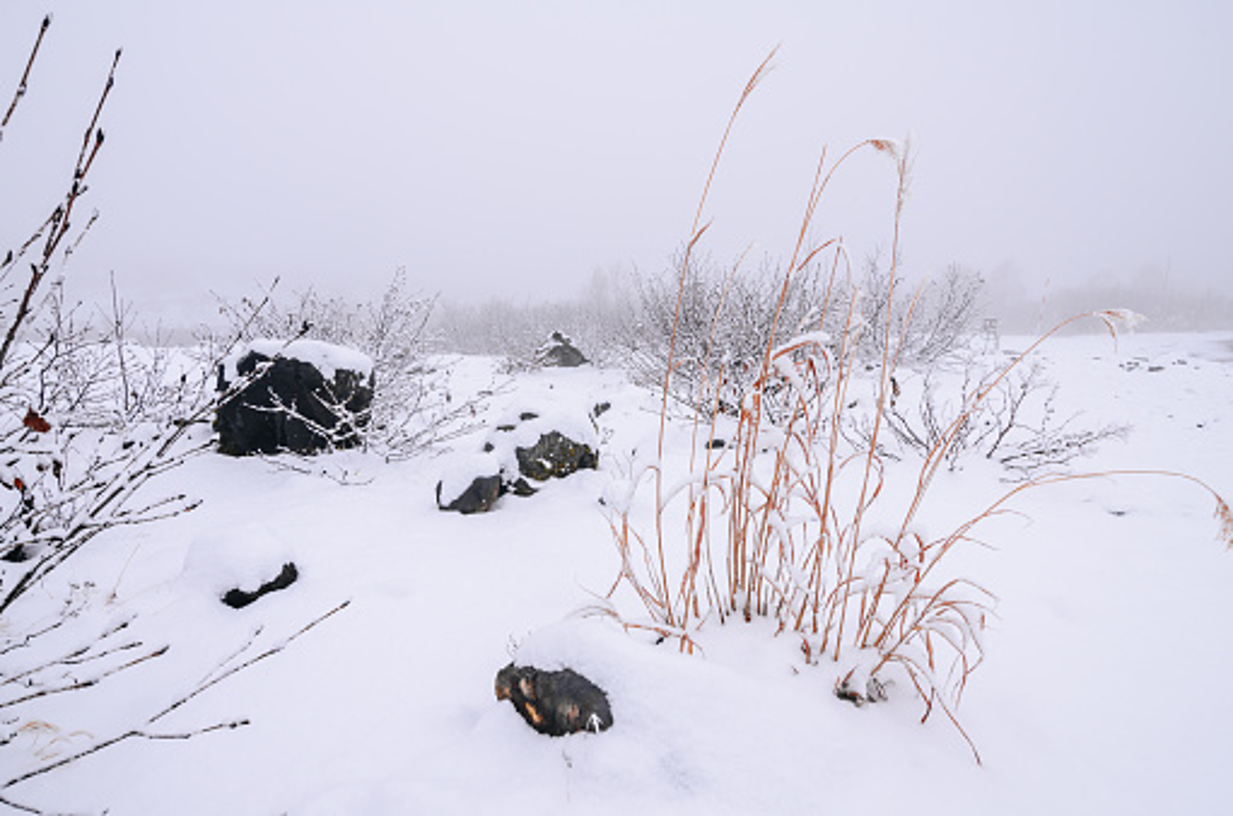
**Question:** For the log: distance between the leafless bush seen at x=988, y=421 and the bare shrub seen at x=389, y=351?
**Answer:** My estimate is 3.68 m.

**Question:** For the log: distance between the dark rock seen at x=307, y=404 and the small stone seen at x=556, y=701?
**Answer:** My estimate is 2.46 m.

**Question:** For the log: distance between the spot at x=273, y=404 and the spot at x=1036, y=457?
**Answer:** My estimate is 3.86 m.

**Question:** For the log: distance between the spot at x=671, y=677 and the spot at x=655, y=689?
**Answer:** My estimate is 0.05 m.

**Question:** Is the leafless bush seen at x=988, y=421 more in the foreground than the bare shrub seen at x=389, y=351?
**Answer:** yes

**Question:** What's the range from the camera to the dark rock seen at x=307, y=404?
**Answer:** The camera is 3.24 m from the dark rock seen at x=307, y=404.

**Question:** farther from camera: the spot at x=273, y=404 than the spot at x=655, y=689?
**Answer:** yes

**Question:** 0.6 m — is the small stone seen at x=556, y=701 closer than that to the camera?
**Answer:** no

